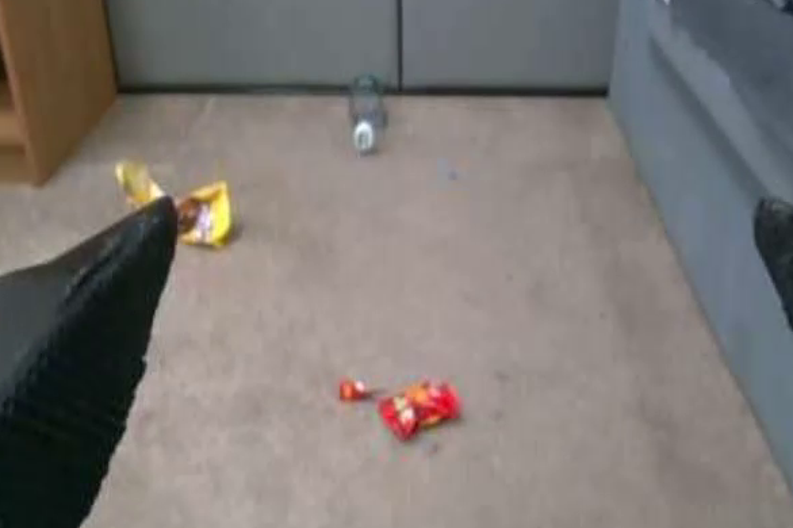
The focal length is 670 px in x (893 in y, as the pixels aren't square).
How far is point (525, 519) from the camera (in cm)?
59.7
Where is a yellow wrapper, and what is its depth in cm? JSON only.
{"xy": [203, 210], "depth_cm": 95.6}
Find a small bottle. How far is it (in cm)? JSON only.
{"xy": [366, 92], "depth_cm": 129.8}
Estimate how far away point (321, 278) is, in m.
0.876
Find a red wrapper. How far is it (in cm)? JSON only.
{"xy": [425, 404], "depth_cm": 68.9}
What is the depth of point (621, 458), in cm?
64.9
